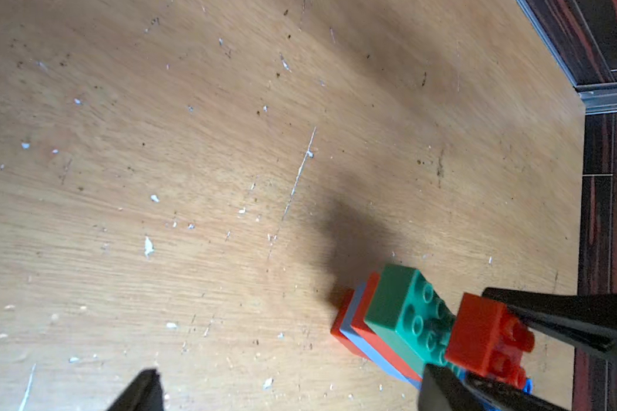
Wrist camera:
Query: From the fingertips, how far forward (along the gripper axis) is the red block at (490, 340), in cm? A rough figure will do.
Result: 6 cm.
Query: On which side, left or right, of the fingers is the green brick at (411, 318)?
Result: right
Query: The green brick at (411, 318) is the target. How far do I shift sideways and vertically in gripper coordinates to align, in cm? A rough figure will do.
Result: Move the gripper 6 cm right and 6 cm down.
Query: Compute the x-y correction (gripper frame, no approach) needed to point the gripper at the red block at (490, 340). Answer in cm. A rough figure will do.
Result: Aligning the claw with the red block at (490, 340) in the gripper's frame takes 9 cm right and 6 cm down.
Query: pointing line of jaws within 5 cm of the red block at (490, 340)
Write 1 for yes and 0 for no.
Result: 0
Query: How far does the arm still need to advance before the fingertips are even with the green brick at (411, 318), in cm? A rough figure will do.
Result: That'd be 8 cm.
